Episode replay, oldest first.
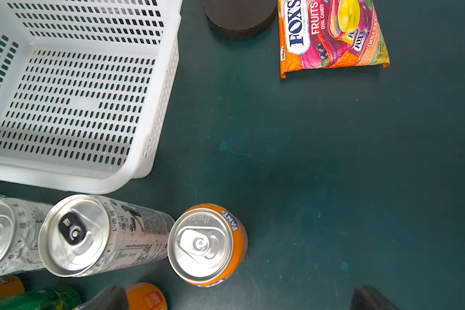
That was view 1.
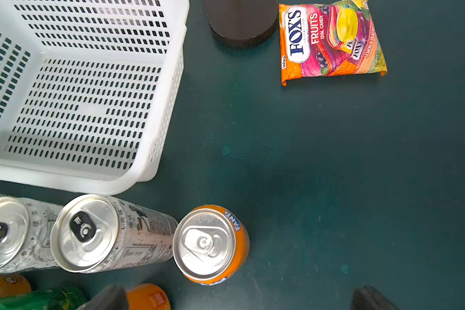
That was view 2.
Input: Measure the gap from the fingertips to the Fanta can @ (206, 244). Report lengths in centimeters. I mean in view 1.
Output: 10.8
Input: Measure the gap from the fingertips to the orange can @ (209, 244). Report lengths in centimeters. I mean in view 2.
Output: 11.4
